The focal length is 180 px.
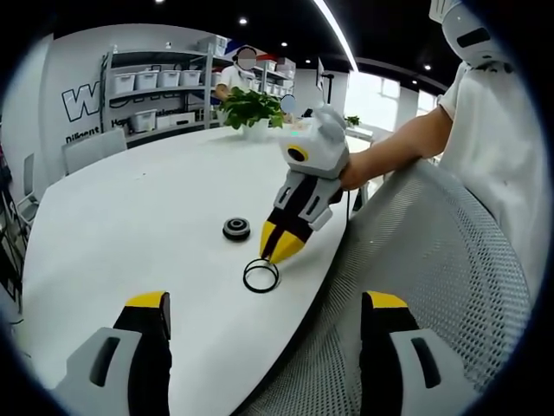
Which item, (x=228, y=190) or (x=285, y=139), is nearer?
(x=285, y=139)

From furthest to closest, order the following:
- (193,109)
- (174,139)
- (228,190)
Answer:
1. (193,109)
2. (174,139)
3. (228,190)

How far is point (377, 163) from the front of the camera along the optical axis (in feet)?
0.815

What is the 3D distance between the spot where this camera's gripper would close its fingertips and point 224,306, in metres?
0.106

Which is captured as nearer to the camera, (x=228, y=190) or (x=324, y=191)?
(x=324, y=191)

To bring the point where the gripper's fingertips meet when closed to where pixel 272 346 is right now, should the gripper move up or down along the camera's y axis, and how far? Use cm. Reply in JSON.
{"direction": "down", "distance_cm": 8.0}

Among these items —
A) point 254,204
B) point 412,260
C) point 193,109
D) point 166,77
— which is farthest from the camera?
point 193,109

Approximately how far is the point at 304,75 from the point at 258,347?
6125mm

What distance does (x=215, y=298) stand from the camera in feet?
0.636

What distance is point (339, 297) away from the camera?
202mm

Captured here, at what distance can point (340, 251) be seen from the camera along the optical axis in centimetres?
29.6

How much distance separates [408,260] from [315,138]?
168mm

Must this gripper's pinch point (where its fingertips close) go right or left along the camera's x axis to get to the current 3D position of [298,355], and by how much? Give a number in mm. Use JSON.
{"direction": "right", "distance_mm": 23}

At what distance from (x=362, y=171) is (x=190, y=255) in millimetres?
283

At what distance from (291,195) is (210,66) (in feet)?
8.937

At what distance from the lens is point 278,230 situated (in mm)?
237

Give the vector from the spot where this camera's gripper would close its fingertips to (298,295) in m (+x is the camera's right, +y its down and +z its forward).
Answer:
(0.027, 0.046, 0.093)

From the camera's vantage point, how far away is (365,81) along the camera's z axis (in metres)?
3.764

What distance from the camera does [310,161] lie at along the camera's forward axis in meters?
0.205

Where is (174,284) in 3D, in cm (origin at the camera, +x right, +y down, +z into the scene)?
(-12.9, 9.5, 20.0)

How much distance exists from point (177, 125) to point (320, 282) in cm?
256.5

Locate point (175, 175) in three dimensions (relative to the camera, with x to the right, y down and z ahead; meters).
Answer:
(-0.296, -0.108, 0.490)

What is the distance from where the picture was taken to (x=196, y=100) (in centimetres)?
234.1

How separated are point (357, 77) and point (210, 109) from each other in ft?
14.203

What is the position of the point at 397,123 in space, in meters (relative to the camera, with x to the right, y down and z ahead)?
(3.474, -2.454, 3.823)

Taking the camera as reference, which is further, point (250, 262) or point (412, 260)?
point (250, 262)

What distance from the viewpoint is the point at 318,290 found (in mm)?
218
